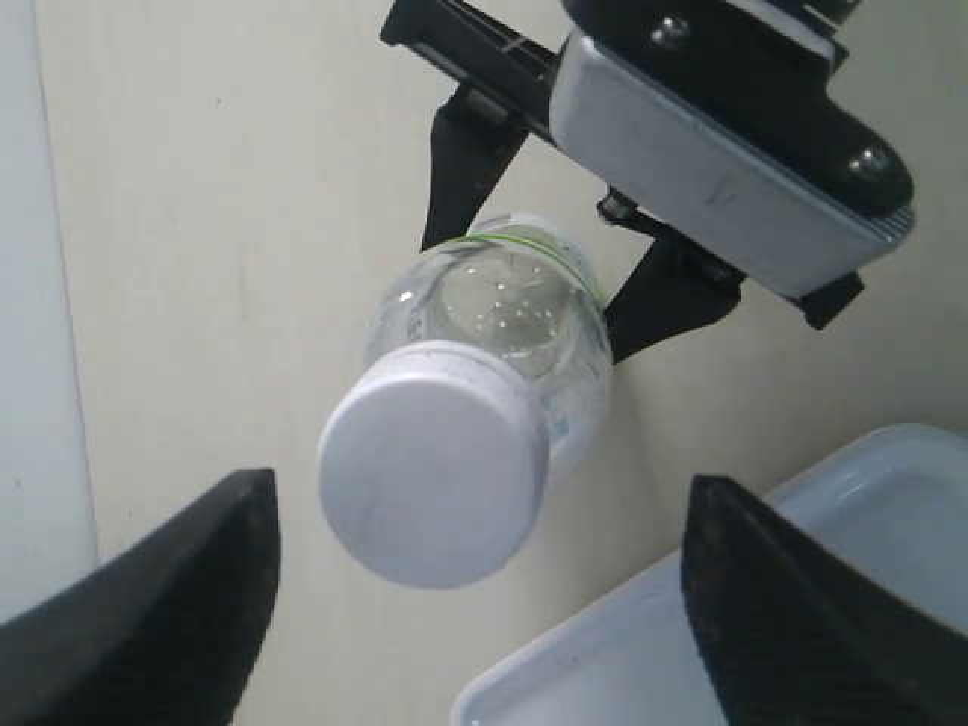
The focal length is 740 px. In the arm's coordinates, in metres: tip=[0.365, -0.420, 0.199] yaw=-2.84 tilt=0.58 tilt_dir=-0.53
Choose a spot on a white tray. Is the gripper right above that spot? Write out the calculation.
White tray: at (885, 502)
Where the gripper would land: (491, 527)
Offset right in the picture ≈ 0.071 m
Offset up in the picture ≈ -0.024 m (measured parallel to the ground, though from here the point appears above the landing spot)
Picture right, in the arm's axes = (cos(yaw), sin(yaw)) = (cos(-2.84), sin(-2.84)) = (-0.955, -0.297)
Picture up, in the arm's axes = (-sin(yaw), cos(yaw)) = (0.297, -0.955)
Move = offset right × picture right + offset up × picture up = 0.071 × (-0.955, -0.297) + (-0.024) × (0.297, -0.955) = (-0.075, 0.002) m
New position = tip + move = (0.365, -0.420) + (-0.075, 0.002) = (0.290, -0.418) m
Distance to move = √((-0.075)² + 0.002²) = 0.075 m
Lined up (within 0.02 m)? 0.075 ≥ 0.02, so no
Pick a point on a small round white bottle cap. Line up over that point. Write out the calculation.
Small round white bottle cap: at (434, 446)
Where the gripper would land: (491, 527)
Offset right in the picture ≈ -0.007 m
Offset up in the picture ≈ 0.013 m
Picture right, in the arm's axes = (cos(yaw), sin(yaw)) = (cos(-2.84), sin(-2.84)) = (-0.955, -0.297)
Picture up, in the arm's axes = (-sin(yaw), cos(yaw)) = (0.297, -0.955)
Move = offset right × picture right + offset up × picture up = -0.007 × (-0.955, -0.297) + 0.013 × (0.297, -0.955) = (0.011, -0.010) m
New position = tip + move = (0.365, -0.420) + (0.011, -0.010) = (0.376, -0.430) m
Distance to move = √(0.011² + (-0.010)²) = 0.015 m
Already lined up (within 0.02 m)? 0.015 < 0.02, so yes
